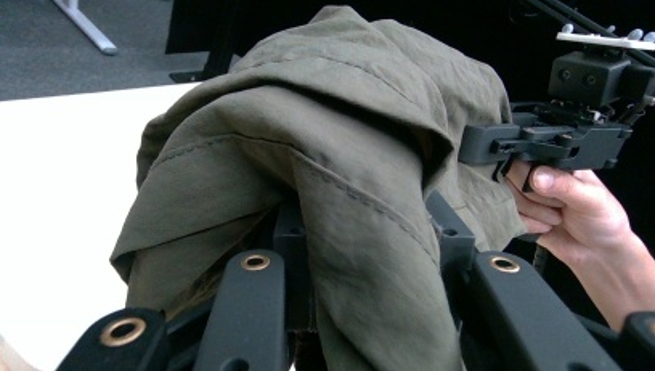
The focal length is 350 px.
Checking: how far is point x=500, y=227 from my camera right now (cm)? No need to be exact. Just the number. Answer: 21
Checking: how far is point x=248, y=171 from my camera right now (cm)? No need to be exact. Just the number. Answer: 9
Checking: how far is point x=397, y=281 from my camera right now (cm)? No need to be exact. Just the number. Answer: 7
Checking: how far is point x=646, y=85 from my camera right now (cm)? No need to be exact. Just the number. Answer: 23
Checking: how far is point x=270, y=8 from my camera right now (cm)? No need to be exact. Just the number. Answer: 148
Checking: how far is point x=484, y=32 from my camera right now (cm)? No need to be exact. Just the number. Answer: 116
